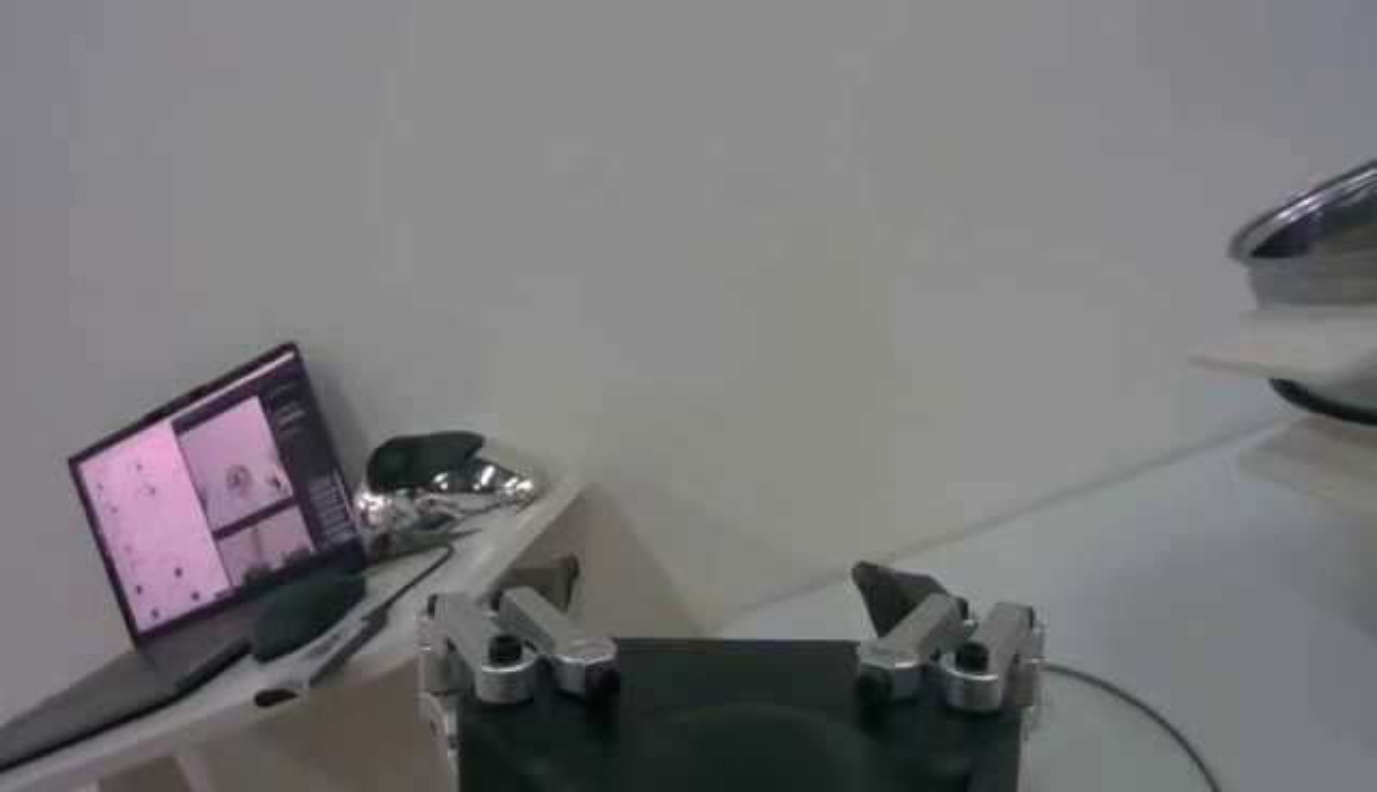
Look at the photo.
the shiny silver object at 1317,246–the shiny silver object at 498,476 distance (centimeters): 65.7
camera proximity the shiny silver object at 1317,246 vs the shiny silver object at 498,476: shiny silver object at 1317,246
